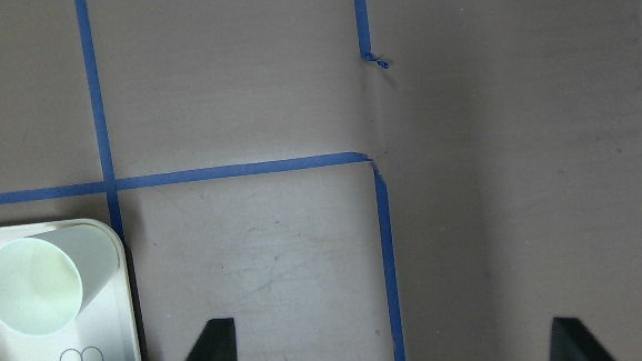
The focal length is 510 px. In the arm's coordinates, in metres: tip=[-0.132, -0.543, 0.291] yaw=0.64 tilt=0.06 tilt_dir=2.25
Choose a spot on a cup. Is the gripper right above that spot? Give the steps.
Cup: pixel (52, 271)
Going straight down, the gripper lands at: (376, 190)
Error right in the picture ≈ -0.294 m
Error up in the picture ≈ -0.069 m
Picture right, in the arm's axes = (cos(yaw), sin(yaw)) = (cos(0.64), sin(0.64)) = (0.802, 0.597)
Picture up, in the arm's axes = (-sin(yaw), cos(yaw)) = (-0.597, 0.802)
Move = error right × picture right + error up × picture up = -0.294 × (0.802, 0.597) + (-0.069) × (-0.597, 0.802) = (-0.195, -0.231) m
Target = tip + move = (-0.132, -0.543) + (-0.195, -0.231) = (-0.327, -0.774) m
Distance to move = √((-0.195)² + (-0.231)²) = 0.302 m
Lined up (within 0.02 m)? 0.302 ≥ 0.02, so no
